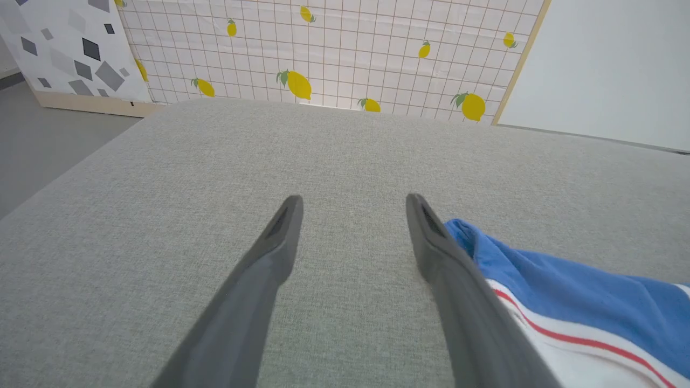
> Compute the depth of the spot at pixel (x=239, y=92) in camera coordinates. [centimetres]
Looks like 93.5 centimetres.
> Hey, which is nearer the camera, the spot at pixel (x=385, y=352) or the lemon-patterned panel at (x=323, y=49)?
The spot at pixel (x=385, y=352) is in front.
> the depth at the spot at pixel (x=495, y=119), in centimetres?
Around 89.2 centimetres.
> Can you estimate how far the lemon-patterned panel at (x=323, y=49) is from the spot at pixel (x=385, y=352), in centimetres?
Somewhere around 84.7 centimetres.
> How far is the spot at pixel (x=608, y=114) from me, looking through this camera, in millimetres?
Roughly 1005 millimetres from the viewpoint.
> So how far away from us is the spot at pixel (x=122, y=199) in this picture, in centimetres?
23.1 centimetres, roughly.
